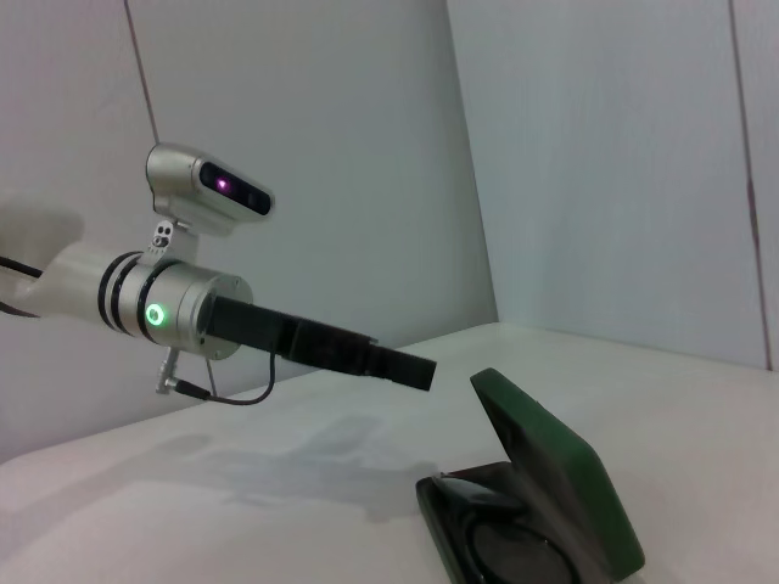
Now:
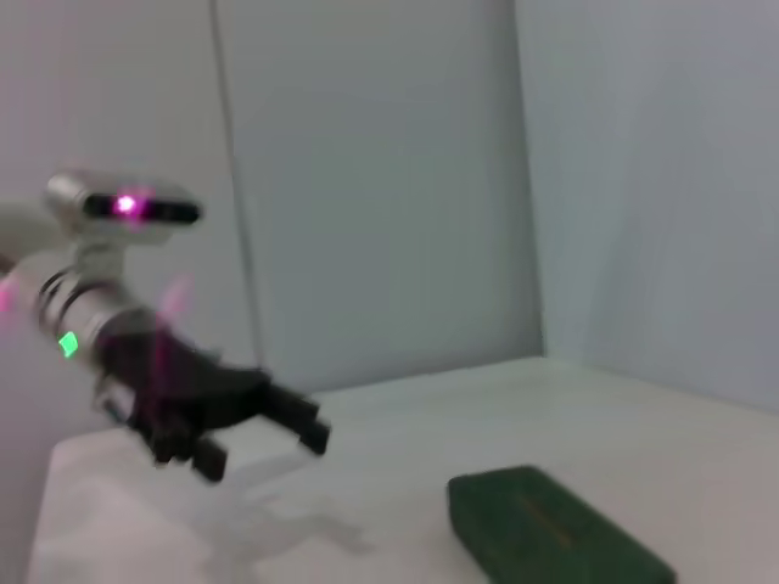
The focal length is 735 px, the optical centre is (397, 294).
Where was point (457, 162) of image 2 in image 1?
[393, 135]
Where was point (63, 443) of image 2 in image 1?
[13, 462]
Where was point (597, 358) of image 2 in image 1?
[550, 320]
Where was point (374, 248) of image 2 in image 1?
[316, 231]
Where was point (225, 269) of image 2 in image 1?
hidden
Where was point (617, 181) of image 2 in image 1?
[553, 141]
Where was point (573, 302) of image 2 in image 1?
[522, 266]
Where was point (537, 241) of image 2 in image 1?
[482, 208]
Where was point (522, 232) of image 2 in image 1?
[467, 200]
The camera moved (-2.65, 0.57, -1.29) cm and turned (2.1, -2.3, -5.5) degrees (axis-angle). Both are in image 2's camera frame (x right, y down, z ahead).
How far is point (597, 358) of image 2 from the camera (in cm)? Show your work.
In image 1: (550, 320)
Lens distortion: small
Corrected for the turn = (550, 320) rotated by (-2.1, 2.3, 5.5) degrees = (577, 363)
Parallax in x = 577 - 597 = -20 px
Pixels from centre = 577 - 397 = 180 px
Depth = (focal length * move right - pixels from centre * move ahead) / parallax = (735 * (-2.65) - 180 * (-1.29)) / (-20) = (-1947.75 - (-232.2)) / (-20) = -1715.55 / (-20) = 85.8 cm
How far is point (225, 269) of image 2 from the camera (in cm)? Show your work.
In image 1: hidden, so can't triangulate
Depth ~ 82.1 cm
